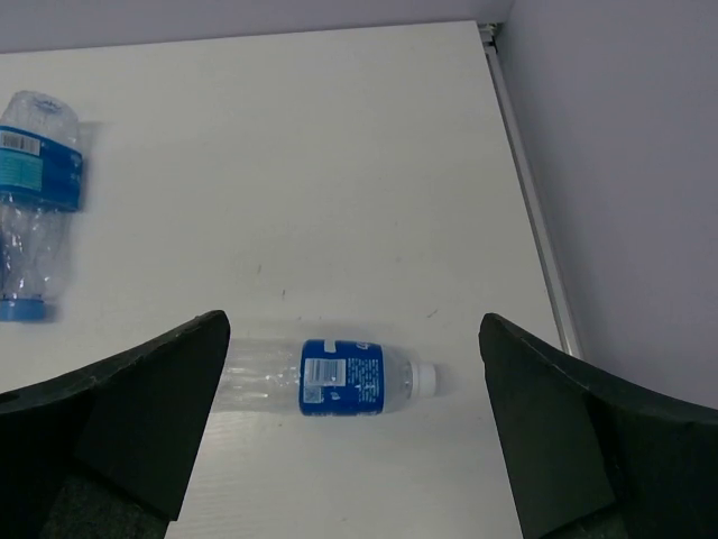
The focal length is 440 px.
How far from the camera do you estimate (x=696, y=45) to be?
0.984 ft

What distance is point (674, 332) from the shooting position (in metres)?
0.349

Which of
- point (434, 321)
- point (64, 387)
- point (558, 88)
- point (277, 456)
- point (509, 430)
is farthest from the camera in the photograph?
point (558, 88)

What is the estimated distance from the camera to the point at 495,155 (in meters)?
0.497

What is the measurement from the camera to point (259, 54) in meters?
0.522

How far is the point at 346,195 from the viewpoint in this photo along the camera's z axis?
0.472 meters

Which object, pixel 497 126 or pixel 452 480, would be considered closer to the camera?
pixel 452 480

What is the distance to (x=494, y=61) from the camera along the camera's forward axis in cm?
54.3

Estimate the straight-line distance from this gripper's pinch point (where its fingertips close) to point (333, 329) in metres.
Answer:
0.284

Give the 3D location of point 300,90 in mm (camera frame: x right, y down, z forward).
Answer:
(-80, -204, 510)

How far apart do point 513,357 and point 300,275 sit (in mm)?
345

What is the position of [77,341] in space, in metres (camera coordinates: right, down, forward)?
(-0.276, 0.072, 0.413)

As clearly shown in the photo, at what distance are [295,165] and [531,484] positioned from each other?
427mm

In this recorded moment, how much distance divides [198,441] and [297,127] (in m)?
0.423

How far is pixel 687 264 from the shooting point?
33.0 centimetres

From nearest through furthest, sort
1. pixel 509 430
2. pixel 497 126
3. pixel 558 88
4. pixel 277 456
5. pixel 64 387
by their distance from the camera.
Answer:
pixel 64 387, pixel 509 430, pixel 277 456, pixel 558 88, pixel 497 126

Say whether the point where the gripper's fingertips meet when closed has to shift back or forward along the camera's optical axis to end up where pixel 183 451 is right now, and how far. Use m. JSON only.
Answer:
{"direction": "back", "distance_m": 0.032}

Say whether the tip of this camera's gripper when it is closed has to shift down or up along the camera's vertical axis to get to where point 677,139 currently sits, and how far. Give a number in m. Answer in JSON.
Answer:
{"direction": "up", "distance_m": 0.113}

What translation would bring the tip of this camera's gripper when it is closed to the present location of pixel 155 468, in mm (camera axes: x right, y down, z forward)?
(-44, 28, -47)

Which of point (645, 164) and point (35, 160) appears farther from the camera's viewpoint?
point (35, 160)

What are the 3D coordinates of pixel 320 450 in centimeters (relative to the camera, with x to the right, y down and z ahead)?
(-4.4, 16.6, 39.5)

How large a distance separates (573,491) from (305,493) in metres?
0.355

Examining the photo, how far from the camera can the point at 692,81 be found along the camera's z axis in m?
0.306

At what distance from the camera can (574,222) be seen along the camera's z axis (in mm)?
463

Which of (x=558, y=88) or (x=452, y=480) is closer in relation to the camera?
(x=452, y=480)

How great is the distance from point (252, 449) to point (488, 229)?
1.041ft

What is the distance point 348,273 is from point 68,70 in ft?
1.329
